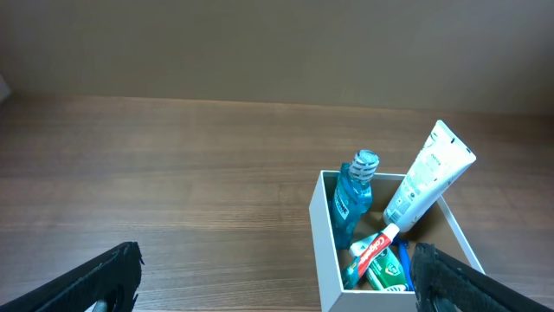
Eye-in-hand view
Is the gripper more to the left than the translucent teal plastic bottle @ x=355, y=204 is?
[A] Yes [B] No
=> [A] Yes
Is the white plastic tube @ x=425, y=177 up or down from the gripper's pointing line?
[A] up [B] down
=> [B] down
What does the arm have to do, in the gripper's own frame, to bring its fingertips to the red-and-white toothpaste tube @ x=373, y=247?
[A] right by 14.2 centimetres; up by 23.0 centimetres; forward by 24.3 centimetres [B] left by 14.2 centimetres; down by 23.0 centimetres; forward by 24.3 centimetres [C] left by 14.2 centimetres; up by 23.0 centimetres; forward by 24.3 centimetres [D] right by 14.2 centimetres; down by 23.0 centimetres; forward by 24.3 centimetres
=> [D] right by 14.2 centimetres; down by 23.0 centimetres; forward by 24.3 centimetres
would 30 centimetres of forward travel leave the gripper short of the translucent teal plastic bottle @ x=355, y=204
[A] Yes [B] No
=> [B] No
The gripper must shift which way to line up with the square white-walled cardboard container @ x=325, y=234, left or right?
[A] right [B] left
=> [A] right
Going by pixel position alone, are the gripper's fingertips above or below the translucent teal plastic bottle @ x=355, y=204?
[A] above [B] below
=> [B] below
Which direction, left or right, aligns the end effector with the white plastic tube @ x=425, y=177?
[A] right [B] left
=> [A] right
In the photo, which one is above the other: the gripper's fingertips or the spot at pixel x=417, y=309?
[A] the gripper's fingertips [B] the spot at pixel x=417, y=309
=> [A] the gripper's fingertips
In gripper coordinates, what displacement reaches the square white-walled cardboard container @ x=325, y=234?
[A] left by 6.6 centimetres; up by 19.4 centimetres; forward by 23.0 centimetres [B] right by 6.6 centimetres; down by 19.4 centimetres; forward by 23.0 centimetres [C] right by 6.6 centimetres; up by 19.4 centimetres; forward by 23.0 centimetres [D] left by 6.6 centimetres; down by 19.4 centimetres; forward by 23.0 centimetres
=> [B] right by 6.6 centimetres; down by 19.4 centimetres; forward by 23.0 centimetres
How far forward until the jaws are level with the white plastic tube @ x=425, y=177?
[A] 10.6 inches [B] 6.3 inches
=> [A] 10.6 inches
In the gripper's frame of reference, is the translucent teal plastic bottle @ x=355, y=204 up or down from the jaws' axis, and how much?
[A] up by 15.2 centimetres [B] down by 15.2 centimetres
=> [B] down by 15.2 centimetres
